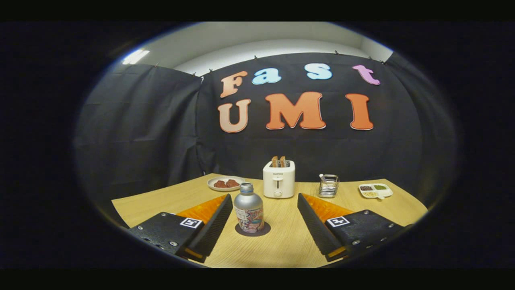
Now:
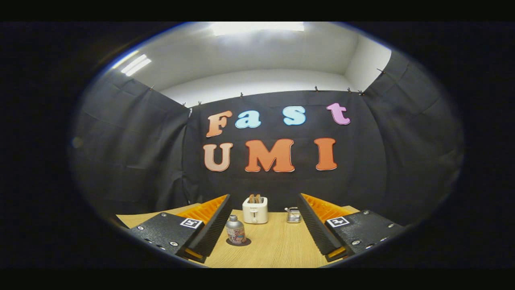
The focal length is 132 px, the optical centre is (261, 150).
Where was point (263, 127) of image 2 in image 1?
[284, 81]
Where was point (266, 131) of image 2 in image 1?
[288, 85]
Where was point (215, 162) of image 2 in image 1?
[231, 122]
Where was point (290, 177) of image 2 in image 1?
[321, 135]
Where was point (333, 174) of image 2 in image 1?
[369, 136]
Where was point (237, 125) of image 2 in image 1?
[254, 81]
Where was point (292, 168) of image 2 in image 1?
[322, 124]
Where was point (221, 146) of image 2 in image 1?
[237, 103]
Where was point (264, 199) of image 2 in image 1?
[291, 163]
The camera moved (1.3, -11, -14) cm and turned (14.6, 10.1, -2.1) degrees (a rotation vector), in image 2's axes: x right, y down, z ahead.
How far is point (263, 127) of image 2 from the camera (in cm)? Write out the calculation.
In image 1: (284, 81)
Lens distortion: too large to triangulate
Depth ≈ 103.5 cm
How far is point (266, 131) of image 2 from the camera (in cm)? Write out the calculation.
In image 1: (288, 85)
Lens distortion: too large to triangulate
Depth ≈ 102.1 cm
